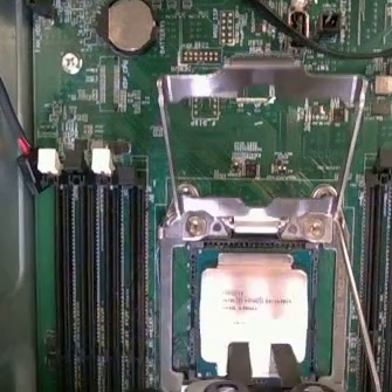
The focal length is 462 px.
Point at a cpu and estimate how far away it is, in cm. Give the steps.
Location: (252, 307)
Edges: (198, 314), (308, 314)
Apparent span = 308 - 198 = 110 px
Real span ≈ 4.4 cm
Depth = focal length × real span / apparent span = 462 × 4.4 / 110 = 18.5 cm
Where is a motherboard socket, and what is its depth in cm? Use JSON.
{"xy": [181, 309], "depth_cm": 19.1}
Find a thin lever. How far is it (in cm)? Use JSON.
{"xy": [358, 309], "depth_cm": 18.7}
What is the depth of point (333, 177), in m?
0.187
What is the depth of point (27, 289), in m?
0.191
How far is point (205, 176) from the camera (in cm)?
18.9
